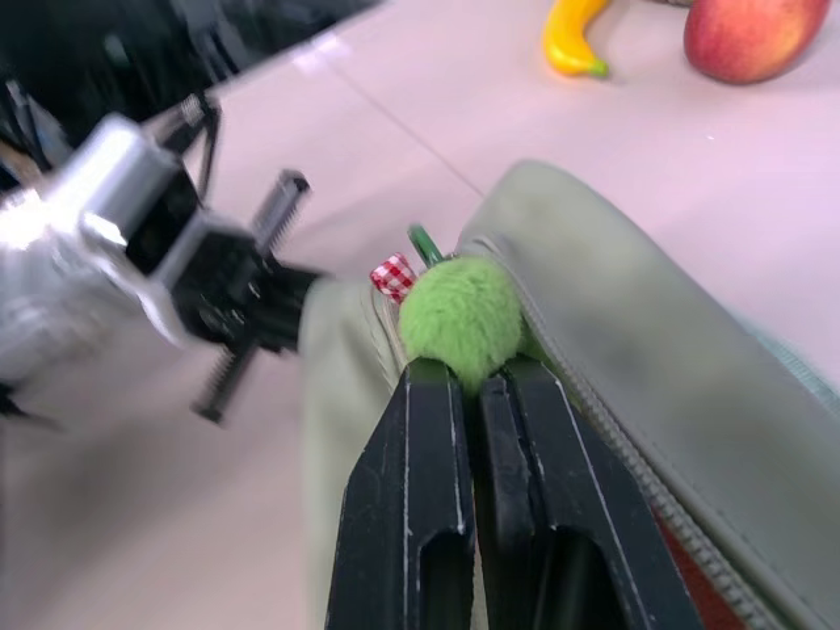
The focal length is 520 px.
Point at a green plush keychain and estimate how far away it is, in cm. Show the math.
Position in the image: (461, 315)
Endpoints: (410, 293), (520, 346)
Apparent size = √((520 − 410)² + (346 − 293)²) = 122 px
Physical size ≈ 2.2 cm
Distance from the camera = focal length × physical size / apparent size = 520 × 2.2 / 122 = 9.4 cm
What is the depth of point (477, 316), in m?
0.09
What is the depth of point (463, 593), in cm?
6.0
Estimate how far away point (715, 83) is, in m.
0.36
